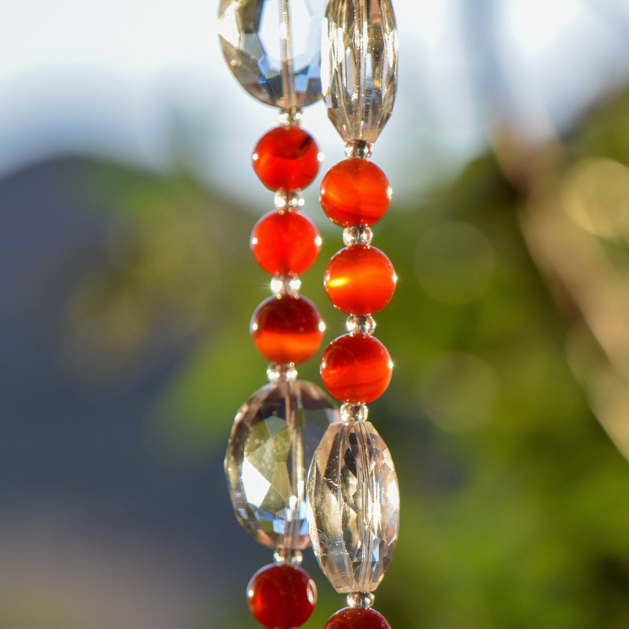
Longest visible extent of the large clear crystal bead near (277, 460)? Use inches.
0.7

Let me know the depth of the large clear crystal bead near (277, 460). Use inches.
5.0

